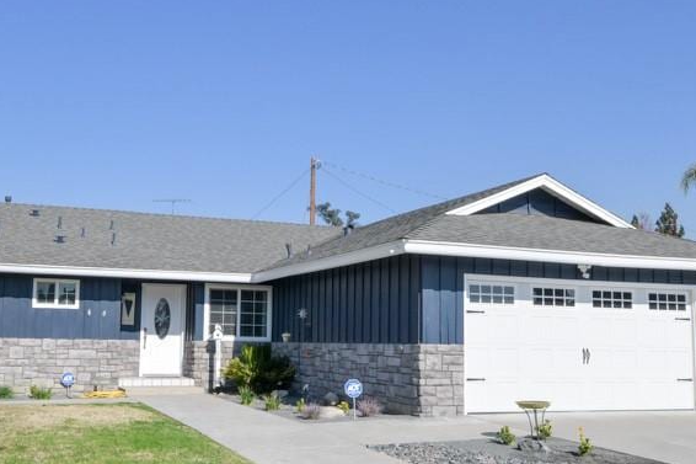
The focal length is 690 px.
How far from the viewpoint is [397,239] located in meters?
11.6

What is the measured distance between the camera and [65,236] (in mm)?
16998

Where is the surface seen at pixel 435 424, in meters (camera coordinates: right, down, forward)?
(1.36, 3.03, 10.88)

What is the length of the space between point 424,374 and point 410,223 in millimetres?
3659

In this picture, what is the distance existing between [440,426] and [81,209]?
13049 mm

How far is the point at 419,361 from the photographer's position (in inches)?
458

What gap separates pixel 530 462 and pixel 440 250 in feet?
13.9

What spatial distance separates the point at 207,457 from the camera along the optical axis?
300 inches

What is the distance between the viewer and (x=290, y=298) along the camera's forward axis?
1673 cm

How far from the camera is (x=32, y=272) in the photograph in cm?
1488

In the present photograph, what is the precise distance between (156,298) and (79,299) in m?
1.96

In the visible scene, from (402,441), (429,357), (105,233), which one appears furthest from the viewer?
(105,233)

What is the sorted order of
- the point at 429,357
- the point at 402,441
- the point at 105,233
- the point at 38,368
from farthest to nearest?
1. the point at 105,233
2. the point at 38,368
3. the point at 429,357
4. the point at 402,441

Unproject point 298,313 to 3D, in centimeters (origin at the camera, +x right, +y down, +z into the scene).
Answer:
(-119, 192, 1610)

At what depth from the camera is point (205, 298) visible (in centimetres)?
1703

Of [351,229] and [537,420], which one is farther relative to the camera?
[351,229]

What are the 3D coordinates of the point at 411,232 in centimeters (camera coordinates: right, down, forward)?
(106, 3, 1218)

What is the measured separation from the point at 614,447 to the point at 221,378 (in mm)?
9665

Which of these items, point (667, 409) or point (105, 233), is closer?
point (667, 409)

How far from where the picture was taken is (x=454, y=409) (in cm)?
1178

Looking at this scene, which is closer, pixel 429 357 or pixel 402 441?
pixel 402 441

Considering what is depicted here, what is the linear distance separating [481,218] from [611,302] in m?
2.86

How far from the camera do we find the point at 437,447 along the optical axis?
882 cm
